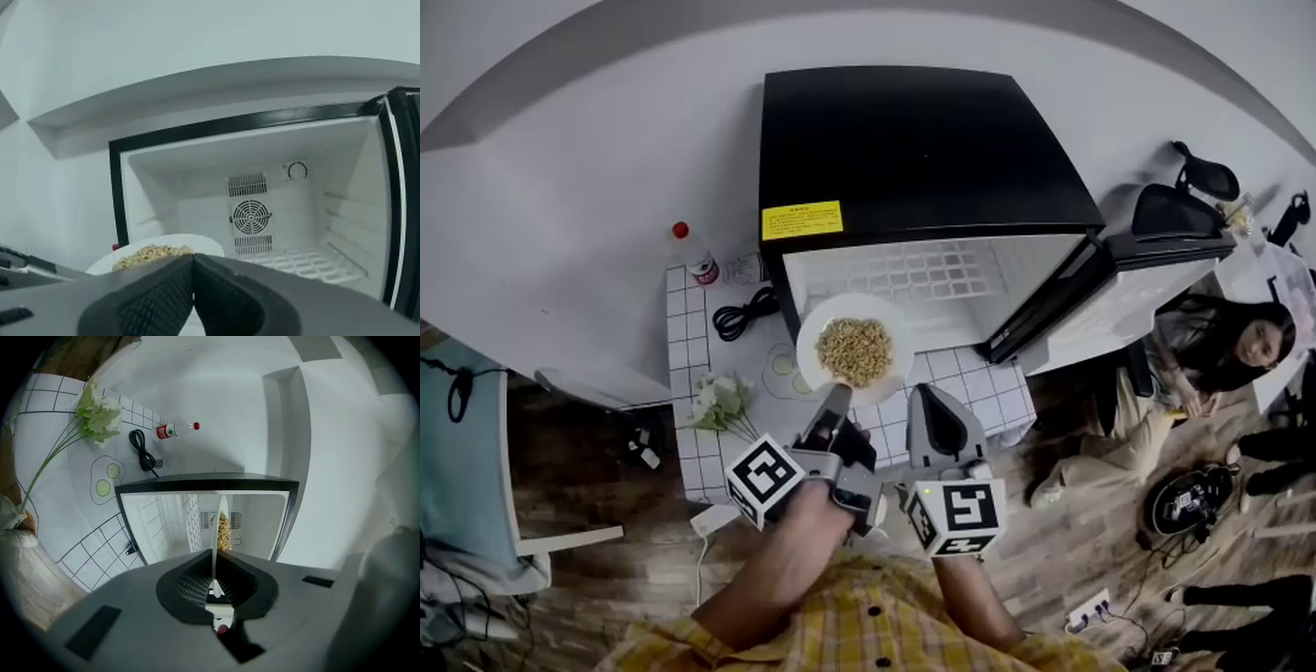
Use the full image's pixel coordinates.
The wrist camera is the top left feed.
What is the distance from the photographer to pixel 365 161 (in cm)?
22.8

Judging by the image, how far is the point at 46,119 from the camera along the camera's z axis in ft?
1.79

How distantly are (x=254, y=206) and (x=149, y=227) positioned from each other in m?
0.24

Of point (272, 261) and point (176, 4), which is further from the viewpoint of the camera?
point (176, 4)

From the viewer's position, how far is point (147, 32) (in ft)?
1.59

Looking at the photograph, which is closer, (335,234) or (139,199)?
(139,199)

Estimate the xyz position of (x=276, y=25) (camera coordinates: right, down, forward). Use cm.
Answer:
(20.7, -42.3, 45.7)

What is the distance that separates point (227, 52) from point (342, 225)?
0.50m

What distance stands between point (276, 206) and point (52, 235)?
2.741 feet

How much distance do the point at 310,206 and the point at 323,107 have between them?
0.26 metres

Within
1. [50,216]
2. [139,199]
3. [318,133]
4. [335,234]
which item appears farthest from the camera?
[50,216]

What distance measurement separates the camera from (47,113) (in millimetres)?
514

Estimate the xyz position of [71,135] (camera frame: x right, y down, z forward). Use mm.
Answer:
(-596, -140, 661)

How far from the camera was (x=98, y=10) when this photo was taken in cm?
50.8

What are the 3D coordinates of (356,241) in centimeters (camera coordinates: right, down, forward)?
(24.7, 12.3, 25.6)

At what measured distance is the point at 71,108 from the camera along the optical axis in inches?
21.05

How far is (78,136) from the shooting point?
65.8 centimetres

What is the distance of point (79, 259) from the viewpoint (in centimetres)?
62.3

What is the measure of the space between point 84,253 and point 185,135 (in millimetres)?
736

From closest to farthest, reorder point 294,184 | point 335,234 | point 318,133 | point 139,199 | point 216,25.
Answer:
point 318,133
point 139,199
point 335,234
point 294,184
point 216,25

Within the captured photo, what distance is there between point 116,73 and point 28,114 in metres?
0.43

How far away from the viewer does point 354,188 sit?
26.1 centimetres
